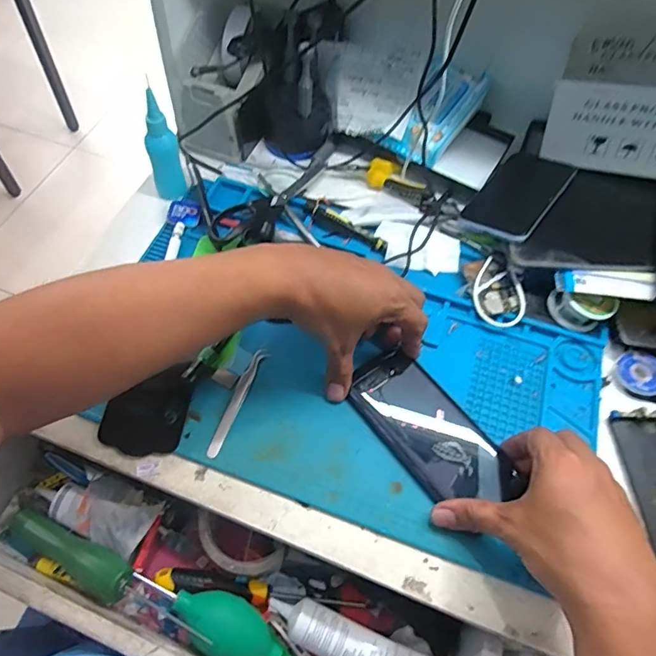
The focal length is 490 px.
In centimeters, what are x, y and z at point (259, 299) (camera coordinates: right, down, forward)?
(-5.0, -2.0, 35.2)

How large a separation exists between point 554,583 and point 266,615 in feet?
0.863

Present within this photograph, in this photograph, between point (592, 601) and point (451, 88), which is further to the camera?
point (451, 88)

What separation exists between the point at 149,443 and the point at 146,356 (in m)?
0.118

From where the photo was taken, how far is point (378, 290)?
391 millimetres

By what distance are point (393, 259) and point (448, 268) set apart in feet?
0.214

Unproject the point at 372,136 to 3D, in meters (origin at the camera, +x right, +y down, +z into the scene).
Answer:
(0.049, -0.221, 0.587)

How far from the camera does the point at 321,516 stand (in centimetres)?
39.6

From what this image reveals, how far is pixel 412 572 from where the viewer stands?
378 mm

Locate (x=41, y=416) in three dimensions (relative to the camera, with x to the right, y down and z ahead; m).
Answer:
(-0.199, 0.061, 0.322)

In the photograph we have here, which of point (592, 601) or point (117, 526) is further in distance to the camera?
point (117, 526)

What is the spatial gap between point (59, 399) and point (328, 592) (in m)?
0.299

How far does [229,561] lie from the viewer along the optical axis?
417mm

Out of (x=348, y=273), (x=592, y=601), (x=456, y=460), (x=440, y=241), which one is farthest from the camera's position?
(x=440, y=241)

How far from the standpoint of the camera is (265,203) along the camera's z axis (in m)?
0.547

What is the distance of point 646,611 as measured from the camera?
10.99 inches

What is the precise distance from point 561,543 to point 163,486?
30.1 cm

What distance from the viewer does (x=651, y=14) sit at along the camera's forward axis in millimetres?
548

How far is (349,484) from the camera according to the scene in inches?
16.12

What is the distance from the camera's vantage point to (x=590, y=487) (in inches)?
12.81

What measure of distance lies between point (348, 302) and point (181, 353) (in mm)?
132

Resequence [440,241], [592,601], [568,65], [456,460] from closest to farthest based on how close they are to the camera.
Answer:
1. [592,601]
2. [456,460]
3. [440,241]
4. [568,65]

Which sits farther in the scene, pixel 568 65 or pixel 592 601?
pixel 568 65
